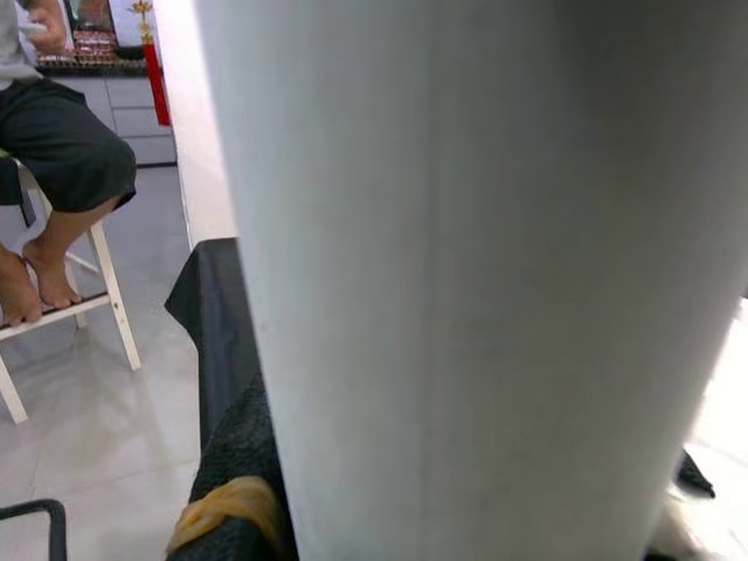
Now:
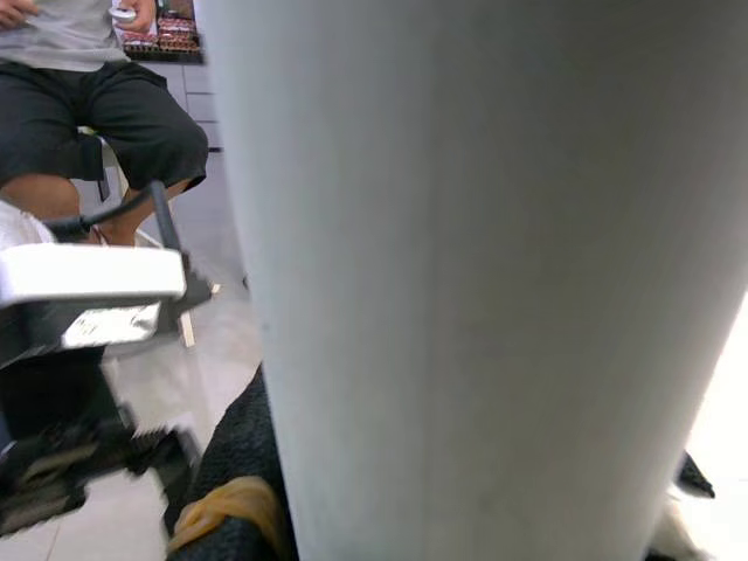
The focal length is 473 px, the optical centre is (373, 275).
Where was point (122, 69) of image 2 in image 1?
[33, 86]
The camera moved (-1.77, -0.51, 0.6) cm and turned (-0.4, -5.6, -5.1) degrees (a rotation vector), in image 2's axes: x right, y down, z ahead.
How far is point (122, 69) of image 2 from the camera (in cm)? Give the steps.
In image 1: (33, 86)
Lens distortion: small
Without the rotation = (33, 86) rotated by (0.4, 5.6, 5.1) degrees = (115, 68)
Parallax in x = 115 - 122 = -7 px, too small to triangulate
Depth by eye: about 97.0 cm
